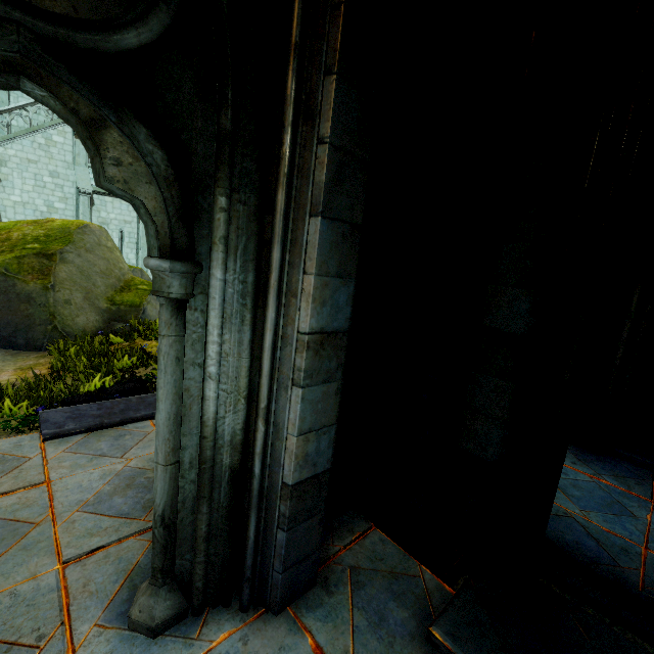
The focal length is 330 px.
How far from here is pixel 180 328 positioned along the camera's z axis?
5.83 feet

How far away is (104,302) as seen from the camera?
32.4 feet

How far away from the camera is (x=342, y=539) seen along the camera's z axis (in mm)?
2814

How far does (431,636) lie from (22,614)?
253 cm

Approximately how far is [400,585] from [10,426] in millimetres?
5010

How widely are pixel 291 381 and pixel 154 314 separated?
10.8 m

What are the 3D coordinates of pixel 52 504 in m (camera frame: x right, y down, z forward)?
(-2.37, 1.53, 2.82)

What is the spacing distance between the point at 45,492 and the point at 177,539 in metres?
1.88

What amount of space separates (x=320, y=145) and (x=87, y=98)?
1.00m

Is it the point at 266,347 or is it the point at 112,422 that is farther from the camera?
the point at 112,422

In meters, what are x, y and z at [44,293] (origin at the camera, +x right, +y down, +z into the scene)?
(-7.14, -0.84, 8.27)

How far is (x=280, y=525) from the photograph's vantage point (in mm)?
2062

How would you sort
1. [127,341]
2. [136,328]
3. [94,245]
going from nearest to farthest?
[127,341] → [136,328] → [94,245]

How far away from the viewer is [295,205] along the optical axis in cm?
175

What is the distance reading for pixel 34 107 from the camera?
17.8 meters

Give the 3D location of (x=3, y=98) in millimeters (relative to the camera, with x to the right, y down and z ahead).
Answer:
(-18298, -12921, 18500)

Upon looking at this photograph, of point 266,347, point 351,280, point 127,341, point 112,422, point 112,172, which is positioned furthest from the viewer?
point 127,341

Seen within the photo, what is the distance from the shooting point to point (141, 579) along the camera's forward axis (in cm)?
229

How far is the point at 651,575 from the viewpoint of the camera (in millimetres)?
2902

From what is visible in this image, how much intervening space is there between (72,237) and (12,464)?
919 cm

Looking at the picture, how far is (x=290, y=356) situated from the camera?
1.89 m

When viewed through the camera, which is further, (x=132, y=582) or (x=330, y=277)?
(x=132, y=582)

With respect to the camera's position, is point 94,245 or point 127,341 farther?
point 94,245
